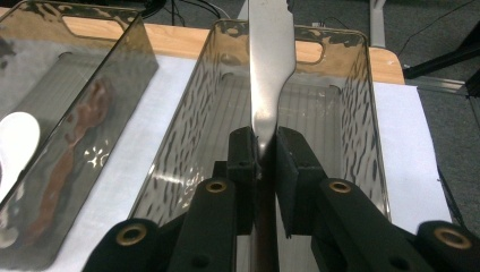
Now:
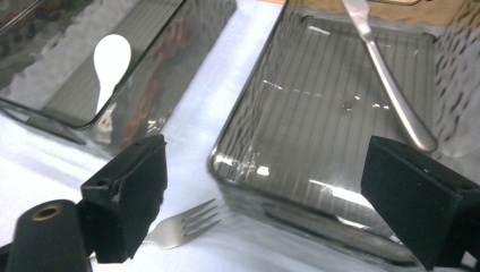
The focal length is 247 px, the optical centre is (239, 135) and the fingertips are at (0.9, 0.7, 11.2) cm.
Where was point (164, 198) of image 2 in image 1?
out of view
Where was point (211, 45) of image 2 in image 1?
[131, 112]
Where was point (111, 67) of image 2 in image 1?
[15, 153]
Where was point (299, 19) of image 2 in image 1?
[218, 78]
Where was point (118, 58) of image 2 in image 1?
[24, 140]
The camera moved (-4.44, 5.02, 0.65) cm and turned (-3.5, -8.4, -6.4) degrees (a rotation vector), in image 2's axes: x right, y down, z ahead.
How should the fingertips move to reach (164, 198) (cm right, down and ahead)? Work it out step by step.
Match in image 1: out of view, so can't triangulate
Depth ≈ 20.9 cm
Right of the camera = (x - centre x) * depth / focal length = (164 - 239) * 20.9 / 247 = -6.3 cm
Down from the camera = (y - centre y) * depth / focal length = (198 - 135) * 20.9 / 247 = 5.3 cm
Offset = (right, down, depth) - fingertips = (-6.3, 5.3, 20.9) - (0.9, 0.7, 11.2) = (-7.2, 4.6, 9.7) cm
If I closed now, would that point be between the fingertips? no
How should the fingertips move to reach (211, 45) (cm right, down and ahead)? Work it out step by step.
Match in image 1: (131, 112)
Lens distortion: small
Corrected for the turn = (131, 112) rotated by (3.5, 8.4, 6.4) degrees = (175, 89)
Parallax in y = 89 - 45 = 44 px
Pixels from centre = 89 - 135 = -46 px
Depth = (focal length * move down - pixels from centre * move ahead) / parallax = (247 * 5.02 - (-46) * 0.65) / 44 = (1239.94 - (-29.9)) / 44 = 1269.84 / 44 = 28.9 cm
Right of the camera = (x - centre x) * depth / focal length = (211 - 239) * 28.9 / 247 = -3.3 cm
Down from the camera = (y - centre y) * depth / focal length = (45 - 135) * 28.9 / 247 = -10.5 cm
Offset = (right, down, depth) - fingertips = (-3.3, -10.5, 28.9) - (0.9, 0.7, 11.2) = (-4.2, -11.2, 17.7) cm
If I closed now, would that point be between the fingertips? no
